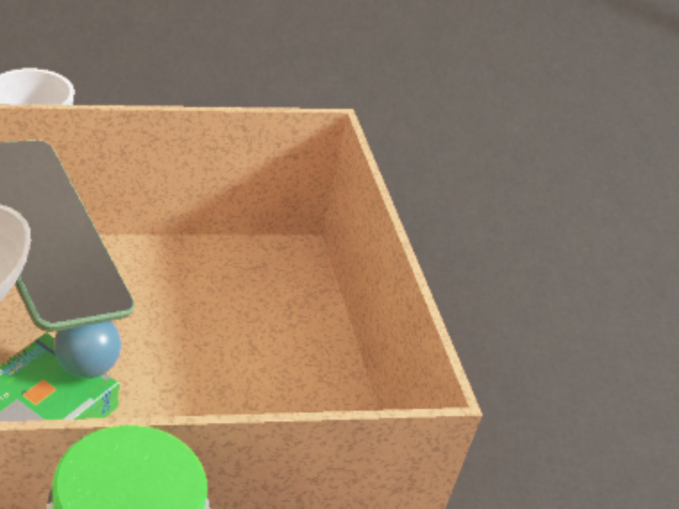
The z-distance from the camera to the spot at pixel (33, 390) is 619 mm.
The distance between the lens and the spot at pixel (127, 343) is 701 mm.
From the look of it, the ball located at (88, 349) is 608 mm from the camera.
Looking through the camera, the phone located at (61, 234) is about 635 mm away.
